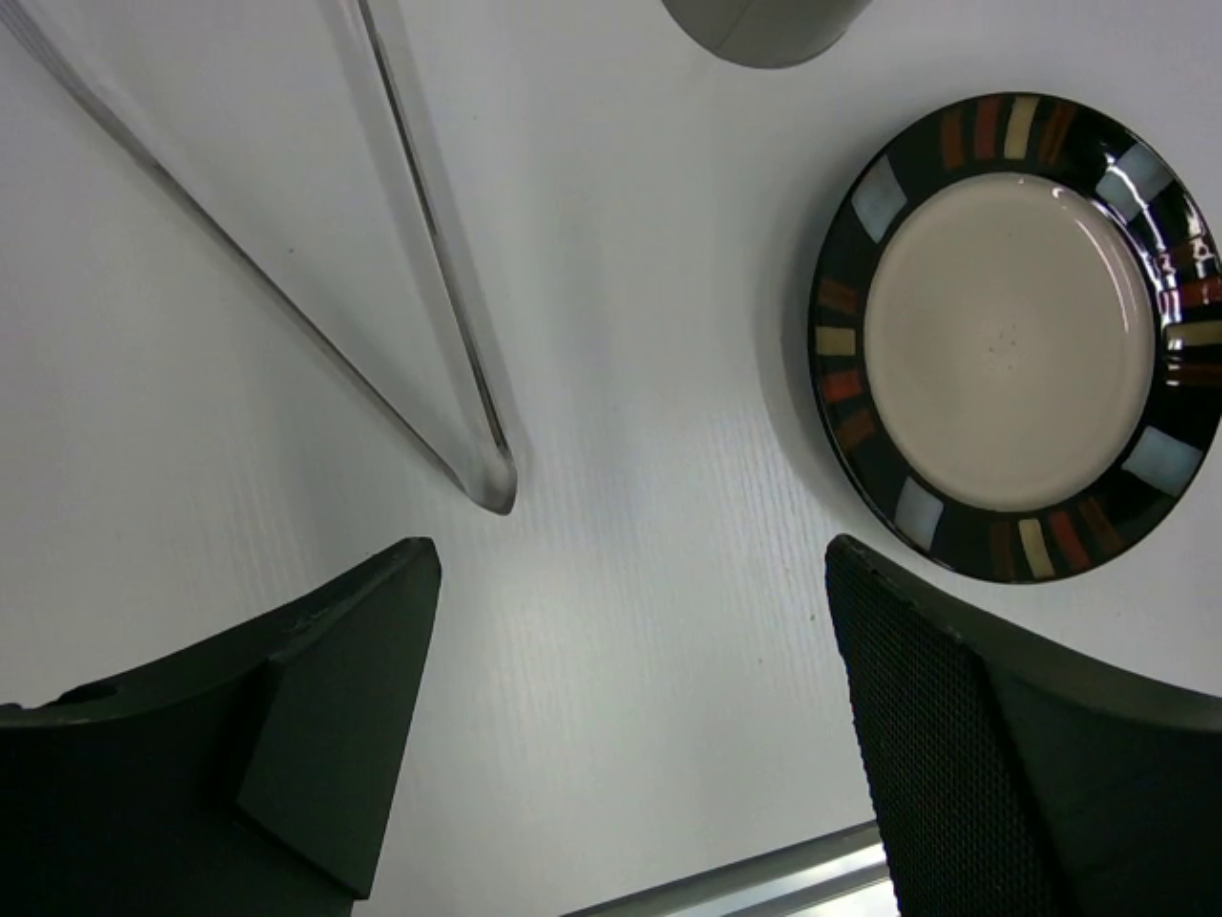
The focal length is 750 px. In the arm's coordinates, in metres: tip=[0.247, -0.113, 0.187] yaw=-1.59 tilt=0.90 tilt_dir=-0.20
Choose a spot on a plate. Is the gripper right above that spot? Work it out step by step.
Plate: pixel (1016, 295)
Where the gripper would land: (542, 510)
Gap right in the picture ≈ 0.225 m
Gap up in the picture ≈ 0.098 m
Picture right, in the arm's axes = (cos(yaw), sin(yaw)) = (cos(-1.59), sin(-1.59)) = (-0.019, -1.000)
Picture up, in the arm's axes = (-sin(yaw), cos(yaw)) = (1.000, -0.019)
Move = gap right × picture right + gap up × picture up = 0.225 × (-0.019, -1.000) + 0.098 × (1.000, -0.019) = (0.094, -0.227) m
New position = tip + move = (0.247, -0.113) + (0.094, -0.227) = (0.341, -0.340) m
Distance to move = √(0.094² + (-0.227)²) = 0.246 m
Lined up (within 0.02 m)? 0.246 ≥ 0.02, so no
